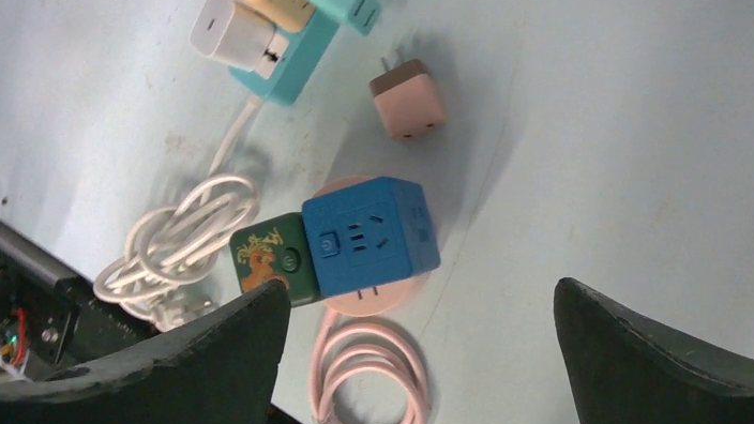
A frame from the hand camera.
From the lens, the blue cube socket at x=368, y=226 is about 25.9 cm away.
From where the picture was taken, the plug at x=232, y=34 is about 31.3 cm away.
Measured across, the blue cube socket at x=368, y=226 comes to 7.6 cm.
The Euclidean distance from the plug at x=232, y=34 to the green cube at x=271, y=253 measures 15.6 cm.
